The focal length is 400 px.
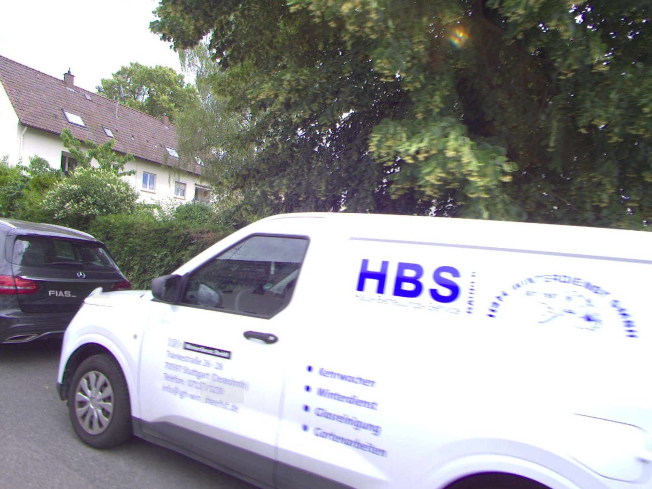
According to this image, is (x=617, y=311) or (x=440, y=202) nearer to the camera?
(x=617, y=311)

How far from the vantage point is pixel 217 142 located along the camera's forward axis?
26.5ft

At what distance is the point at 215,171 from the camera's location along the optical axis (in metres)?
27.5

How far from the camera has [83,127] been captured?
27.6m

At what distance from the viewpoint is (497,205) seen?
120 inches

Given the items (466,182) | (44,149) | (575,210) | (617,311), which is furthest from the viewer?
(44,149)

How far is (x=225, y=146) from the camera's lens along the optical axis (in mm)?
8106

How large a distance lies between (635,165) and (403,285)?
293cm

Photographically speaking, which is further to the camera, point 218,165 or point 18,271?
point 218,165

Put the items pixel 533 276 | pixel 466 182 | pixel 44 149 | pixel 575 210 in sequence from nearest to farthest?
pixel 533 276
pixel 466 182
pixel 575 210
pixel 44 149

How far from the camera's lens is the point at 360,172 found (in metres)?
4.29

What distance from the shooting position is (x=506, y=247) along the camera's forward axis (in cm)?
188

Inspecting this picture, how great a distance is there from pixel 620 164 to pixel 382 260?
2849 mm

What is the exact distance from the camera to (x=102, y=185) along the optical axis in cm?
1044

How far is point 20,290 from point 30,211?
28.0 ft

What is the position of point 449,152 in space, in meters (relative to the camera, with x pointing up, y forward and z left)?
(0.57, 2.60, -0.80)

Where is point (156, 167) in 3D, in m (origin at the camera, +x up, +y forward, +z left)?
(5.89, 32.13, 13.49)

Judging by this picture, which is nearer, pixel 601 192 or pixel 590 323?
pixel 590 323

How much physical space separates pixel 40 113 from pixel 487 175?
99.7 feet

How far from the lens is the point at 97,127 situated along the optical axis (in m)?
29.0

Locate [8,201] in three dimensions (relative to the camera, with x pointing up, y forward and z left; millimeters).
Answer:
(1222, 12004, 9444)

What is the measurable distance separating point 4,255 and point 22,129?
83.7 ft

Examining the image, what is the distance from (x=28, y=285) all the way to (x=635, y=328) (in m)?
4.89
